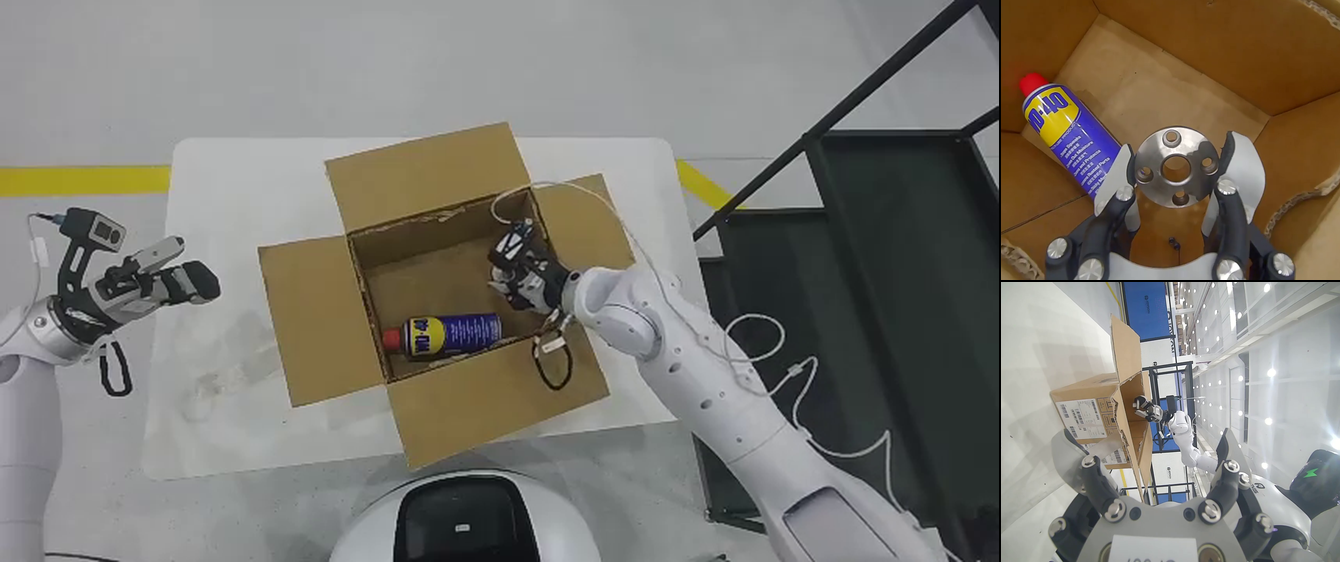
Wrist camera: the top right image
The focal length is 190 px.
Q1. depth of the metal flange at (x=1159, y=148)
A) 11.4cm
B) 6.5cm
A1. A)

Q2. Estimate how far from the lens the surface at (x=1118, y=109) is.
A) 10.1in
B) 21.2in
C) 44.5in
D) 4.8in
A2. A)

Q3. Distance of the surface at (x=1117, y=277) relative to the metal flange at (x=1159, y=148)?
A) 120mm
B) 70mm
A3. B)

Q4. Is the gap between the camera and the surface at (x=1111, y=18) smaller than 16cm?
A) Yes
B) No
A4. B)

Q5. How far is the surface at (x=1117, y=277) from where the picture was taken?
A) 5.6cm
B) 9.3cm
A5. A)

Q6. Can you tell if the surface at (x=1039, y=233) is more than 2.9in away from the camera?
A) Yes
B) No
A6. A)

